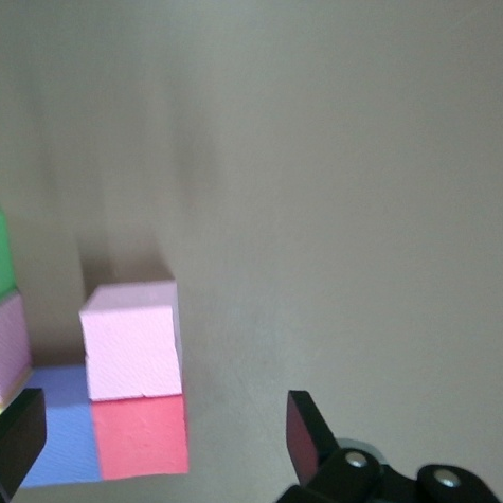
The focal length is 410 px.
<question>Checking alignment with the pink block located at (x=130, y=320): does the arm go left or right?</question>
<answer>Left.</answer>
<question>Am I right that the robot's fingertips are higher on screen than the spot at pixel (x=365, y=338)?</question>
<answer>No.</answer>
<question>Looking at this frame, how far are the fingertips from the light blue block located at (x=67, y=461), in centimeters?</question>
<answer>14.5 cm.</answer>
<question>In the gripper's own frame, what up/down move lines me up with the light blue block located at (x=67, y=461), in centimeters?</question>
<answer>Down by 8.0 cm.</answer>
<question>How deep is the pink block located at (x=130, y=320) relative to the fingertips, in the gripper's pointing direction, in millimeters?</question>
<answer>78 mm.</answer>
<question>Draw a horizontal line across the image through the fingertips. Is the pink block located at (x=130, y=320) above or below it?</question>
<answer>Above.</answer>
